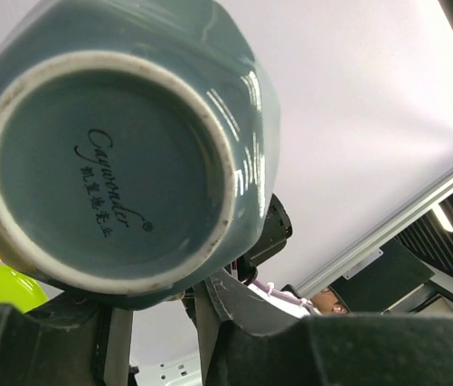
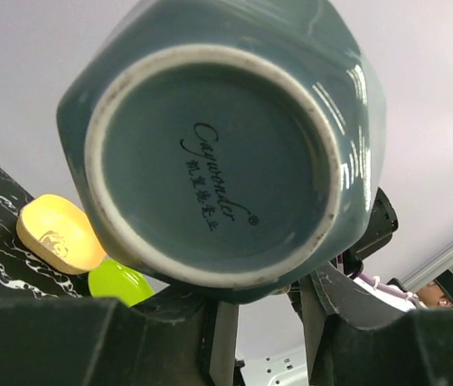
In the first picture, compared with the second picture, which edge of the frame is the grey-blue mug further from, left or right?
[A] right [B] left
A
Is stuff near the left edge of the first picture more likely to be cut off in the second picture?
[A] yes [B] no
B
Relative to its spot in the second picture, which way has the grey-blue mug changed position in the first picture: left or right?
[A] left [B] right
A
